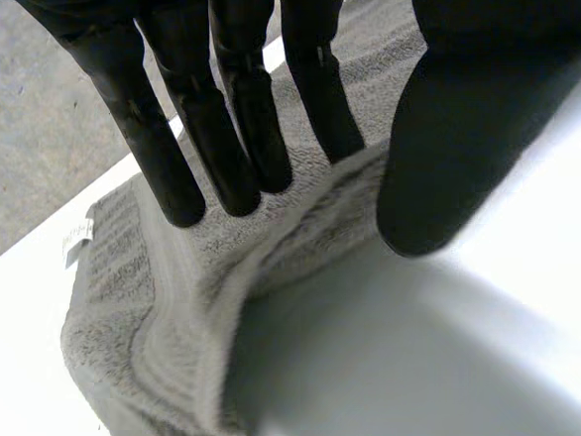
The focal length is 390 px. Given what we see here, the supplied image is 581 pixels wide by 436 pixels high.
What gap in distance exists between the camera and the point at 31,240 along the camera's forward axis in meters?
0.546

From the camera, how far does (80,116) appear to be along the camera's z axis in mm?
588

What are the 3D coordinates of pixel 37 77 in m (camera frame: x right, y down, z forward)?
(-0.350, -0.194, 0.549)

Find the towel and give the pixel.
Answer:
(163,314)

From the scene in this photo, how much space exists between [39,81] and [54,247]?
9.93 inches

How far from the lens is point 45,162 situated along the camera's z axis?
0.585 meters

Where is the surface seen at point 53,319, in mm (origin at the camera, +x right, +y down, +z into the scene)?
(-187, 80, 307)

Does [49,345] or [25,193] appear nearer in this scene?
[49,345]

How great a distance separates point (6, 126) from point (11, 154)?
3.9cm

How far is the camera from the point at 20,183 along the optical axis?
0.578 metres

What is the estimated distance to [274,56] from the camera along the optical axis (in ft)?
1.910

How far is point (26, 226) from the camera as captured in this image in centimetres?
59.8

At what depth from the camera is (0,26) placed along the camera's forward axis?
20.25 inches

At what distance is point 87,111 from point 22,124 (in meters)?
0.086

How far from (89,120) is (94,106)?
0.073ft

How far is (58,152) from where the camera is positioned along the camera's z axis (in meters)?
0.589

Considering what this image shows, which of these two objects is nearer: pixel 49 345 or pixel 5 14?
pixel 49 345
